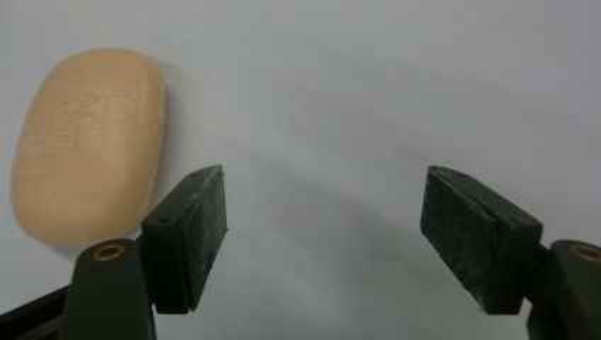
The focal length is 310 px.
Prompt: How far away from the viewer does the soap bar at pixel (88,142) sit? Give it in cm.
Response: That's 11.7 cm.

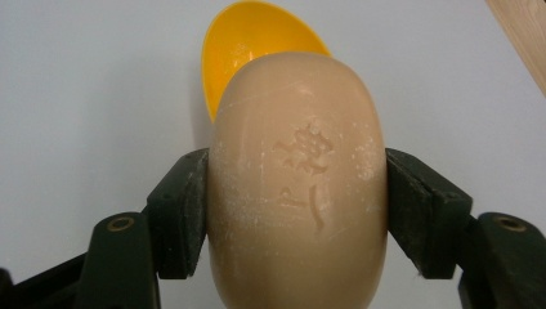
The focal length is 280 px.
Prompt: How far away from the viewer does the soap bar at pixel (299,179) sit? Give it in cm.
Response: That's 6.8 cm.

